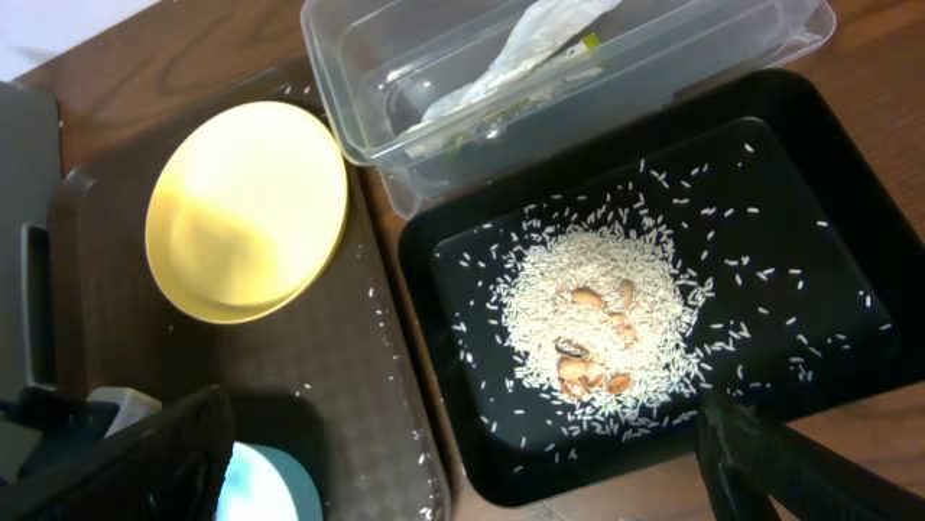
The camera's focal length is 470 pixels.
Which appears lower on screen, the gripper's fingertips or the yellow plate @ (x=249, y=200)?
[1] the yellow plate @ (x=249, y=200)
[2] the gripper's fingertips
2

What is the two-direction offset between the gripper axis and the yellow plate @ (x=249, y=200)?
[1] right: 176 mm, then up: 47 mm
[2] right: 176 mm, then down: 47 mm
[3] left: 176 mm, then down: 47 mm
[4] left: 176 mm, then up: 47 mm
3

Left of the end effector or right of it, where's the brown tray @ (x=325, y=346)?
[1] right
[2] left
2

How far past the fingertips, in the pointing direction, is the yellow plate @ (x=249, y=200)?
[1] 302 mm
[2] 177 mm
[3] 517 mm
1

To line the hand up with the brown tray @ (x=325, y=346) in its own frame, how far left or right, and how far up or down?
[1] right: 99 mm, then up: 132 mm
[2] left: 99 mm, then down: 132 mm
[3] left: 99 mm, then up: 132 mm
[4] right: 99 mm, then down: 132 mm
2

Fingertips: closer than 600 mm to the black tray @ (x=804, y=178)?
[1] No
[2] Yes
2

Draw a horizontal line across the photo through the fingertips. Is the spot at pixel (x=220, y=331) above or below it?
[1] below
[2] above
2

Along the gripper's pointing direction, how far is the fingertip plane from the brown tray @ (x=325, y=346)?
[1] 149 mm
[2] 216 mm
2

